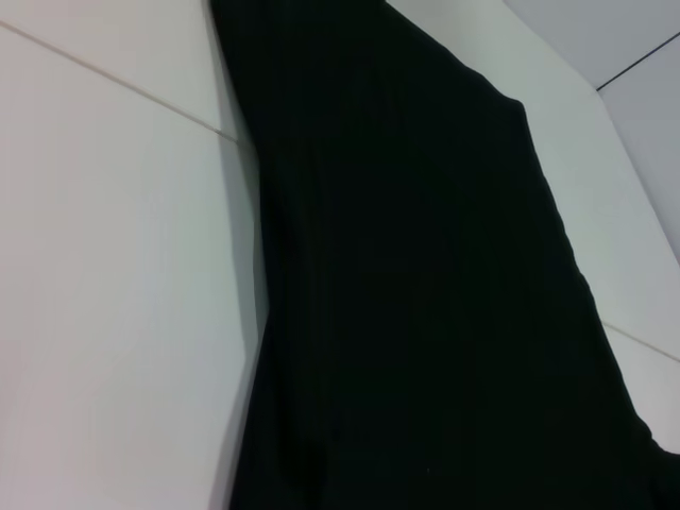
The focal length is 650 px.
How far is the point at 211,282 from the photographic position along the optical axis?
32.2cm

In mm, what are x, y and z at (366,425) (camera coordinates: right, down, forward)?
(17, 87, 336)

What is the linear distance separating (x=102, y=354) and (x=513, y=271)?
0.371 m

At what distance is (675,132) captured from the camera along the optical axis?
1.000 m

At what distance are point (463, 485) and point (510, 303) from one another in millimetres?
183

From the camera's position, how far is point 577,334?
57.1 cm

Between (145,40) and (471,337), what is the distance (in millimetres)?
280

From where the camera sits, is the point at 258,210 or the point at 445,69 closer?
the point at 258,210

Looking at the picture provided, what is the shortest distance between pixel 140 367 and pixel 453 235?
11.35 inches

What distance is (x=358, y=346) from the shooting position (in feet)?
1.189

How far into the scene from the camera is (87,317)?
26.7 cm

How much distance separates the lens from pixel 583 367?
549 millimetres

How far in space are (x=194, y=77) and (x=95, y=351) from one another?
19.4cm

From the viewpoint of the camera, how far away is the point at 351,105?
0.475m

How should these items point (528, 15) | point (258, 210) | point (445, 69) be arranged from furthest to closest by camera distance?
point (528, 15) > point (445, 69) > point (258, 210)

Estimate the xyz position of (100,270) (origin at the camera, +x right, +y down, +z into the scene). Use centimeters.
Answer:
(-10.0, 0.5, 28.1)

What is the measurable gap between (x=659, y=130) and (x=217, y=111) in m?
0.865

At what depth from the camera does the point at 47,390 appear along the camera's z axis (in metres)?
0.241

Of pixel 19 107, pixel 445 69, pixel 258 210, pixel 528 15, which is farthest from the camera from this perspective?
pixel 528 15

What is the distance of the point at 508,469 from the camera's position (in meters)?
0.402

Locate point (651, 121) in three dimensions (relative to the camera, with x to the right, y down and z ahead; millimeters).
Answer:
(504, -216, 1034)

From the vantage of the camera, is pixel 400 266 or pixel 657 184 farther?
pixel 657 184
